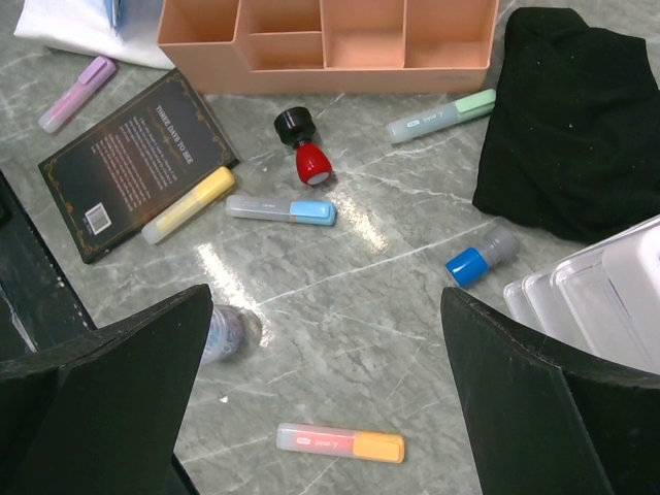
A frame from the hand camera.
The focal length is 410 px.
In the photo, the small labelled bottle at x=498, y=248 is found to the right of the gripper.
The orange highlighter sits 26.9 cm from the gripper's fingertips.
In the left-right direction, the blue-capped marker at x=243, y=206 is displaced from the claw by 9.6 cm to the left.
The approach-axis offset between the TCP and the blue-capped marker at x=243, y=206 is 22.5 cm.
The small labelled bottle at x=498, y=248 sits 37.0 cm from the camera.
